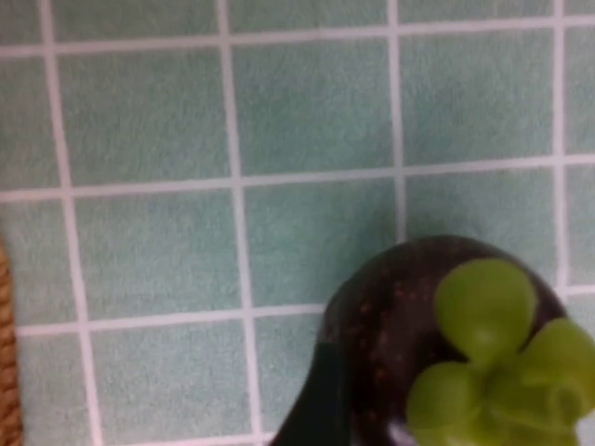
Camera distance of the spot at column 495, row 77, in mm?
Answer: ~177 mm.
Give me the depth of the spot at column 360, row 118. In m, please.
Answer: ~0.177 m.
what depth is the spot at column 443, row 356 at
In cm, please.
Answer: ~12.1 cm.
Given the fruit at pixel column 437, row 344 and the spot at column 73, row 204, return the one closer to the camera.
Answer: The fruit at pixel column 437, row 344.
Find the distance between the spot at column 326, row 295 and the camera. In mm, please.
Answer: ~183 mm.
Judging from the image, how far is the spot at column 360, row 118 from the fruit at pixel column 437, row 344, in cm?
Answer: ~8.2 cm.
